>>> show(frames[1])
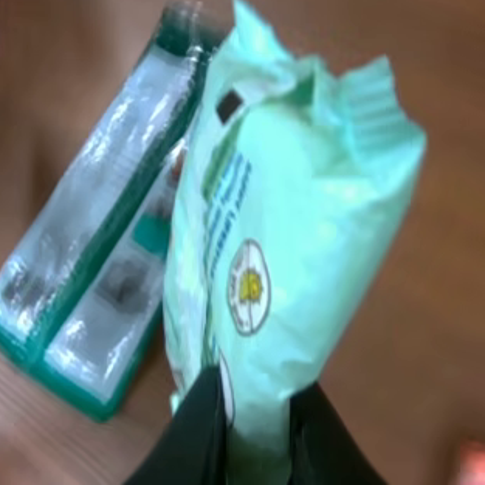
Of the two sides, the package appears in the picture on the left.
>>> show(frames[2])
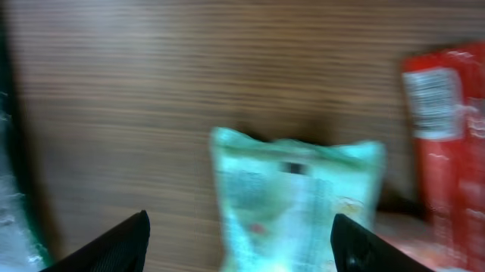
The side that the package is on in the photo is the right.
